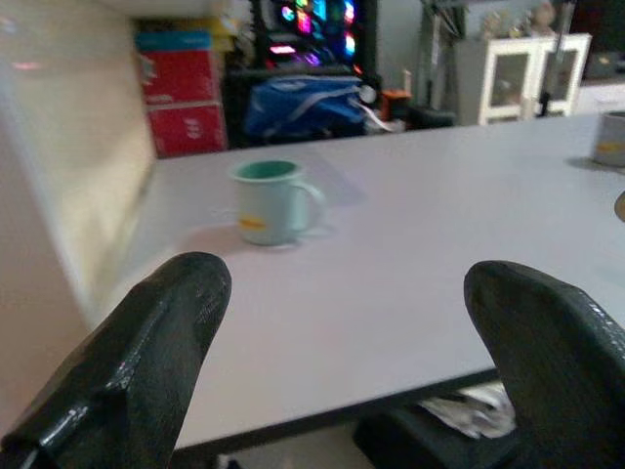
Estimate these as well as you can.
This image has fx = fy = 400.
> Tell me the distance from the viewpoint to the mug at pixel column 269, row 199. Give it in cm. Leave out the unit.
41.5
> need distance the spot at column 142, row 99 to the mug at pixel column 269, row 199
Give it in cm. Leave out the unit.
55.6
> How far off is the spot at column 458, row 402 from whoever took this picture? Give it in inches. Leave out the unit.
33.3
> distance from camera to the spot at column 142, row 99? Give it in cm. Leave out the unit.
81.1
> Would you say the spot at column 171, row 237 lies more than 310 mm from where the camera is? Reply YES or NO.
YES
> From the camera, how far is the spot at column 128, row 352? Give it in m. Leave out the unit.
0.060
